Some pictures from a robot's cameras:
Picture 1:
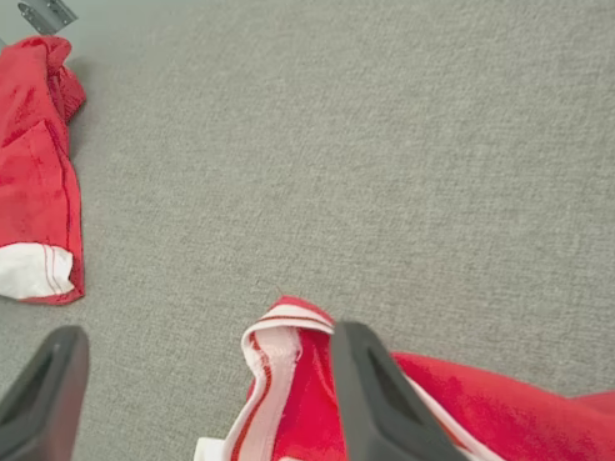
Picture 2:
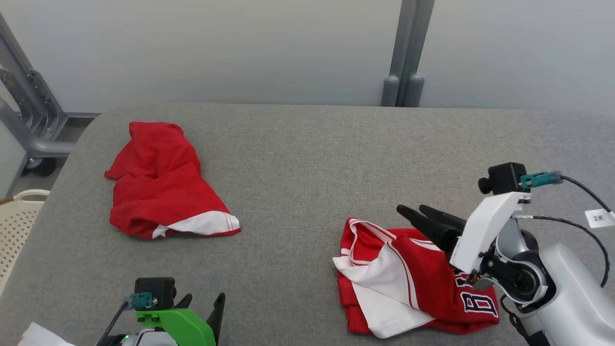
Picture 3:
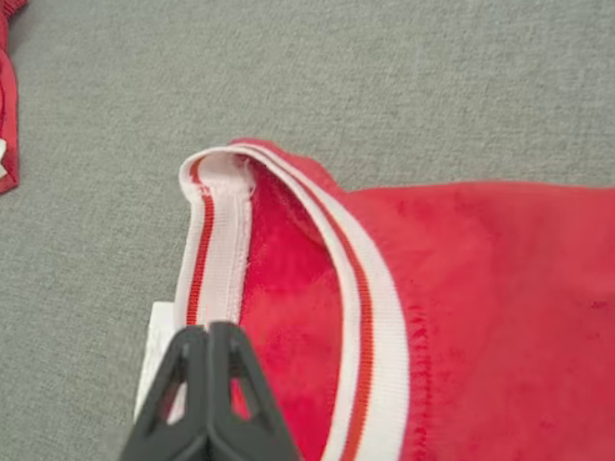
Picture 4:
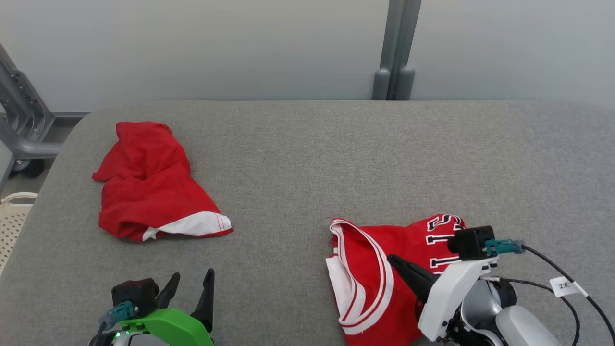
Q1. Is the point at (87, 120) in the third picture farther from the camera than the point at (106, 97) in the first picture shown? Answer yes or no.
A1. No

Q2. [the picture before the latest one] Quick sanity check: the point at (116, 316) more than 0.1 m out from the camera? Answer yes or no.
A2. Yes

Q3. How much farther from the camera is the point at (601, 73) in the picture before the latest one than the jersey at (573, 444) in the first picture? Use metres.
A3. 0.062 m

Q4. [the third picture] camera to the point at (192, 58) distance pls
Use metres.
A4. About 0.318 m

